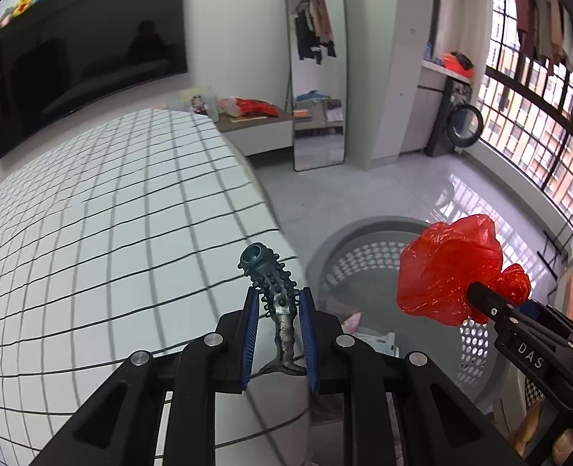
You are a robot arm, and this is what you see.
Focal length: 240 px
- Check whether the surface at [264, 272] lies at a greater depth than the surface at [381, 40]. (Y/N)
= N
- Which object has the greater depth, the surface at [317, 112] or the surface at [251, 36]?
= surface at [317, 112]
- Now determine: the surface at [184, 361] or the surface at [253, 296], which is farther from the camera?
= surface at [253, 296]
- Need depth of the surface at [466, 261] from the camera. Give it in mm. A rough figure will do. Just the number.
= 133
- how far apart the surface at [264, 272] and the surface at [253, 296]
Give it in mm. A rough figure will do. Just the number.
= 16
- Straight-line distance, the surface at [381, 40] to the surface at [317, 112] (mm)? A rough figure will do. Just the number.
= 662
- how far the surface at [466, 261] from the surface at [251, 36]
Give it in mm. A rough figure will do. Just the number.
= 1501
